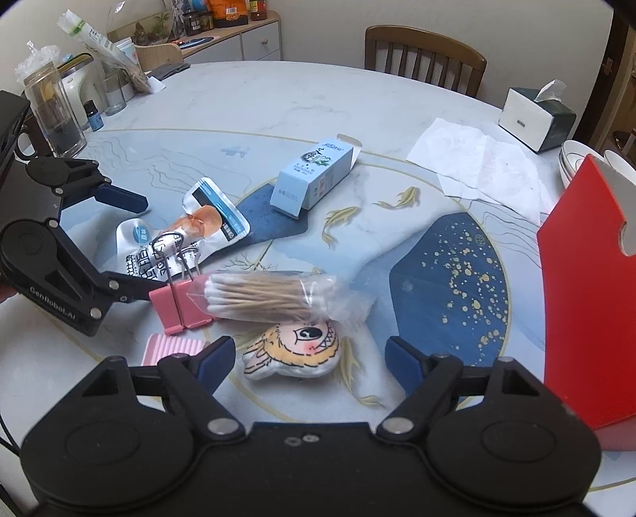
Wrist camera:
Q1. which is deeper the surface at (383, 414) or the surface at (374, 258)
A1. the surface at (374, 258)

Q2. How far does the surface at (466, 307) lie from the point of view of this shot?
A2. 195 millimetres

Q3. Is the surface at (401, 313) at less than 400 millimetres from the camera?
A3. yes

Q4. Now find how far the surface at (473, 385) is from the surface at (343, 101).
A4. 410 millimetres

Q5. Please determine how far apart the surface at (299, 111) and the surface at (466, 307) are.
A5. 318 millimetres

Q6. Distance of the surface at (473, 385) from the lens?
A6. 75 millimetres

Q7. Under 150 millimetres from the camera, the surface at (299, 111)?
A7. no

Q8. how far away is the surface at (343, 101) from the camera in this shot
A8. 375 millimetres

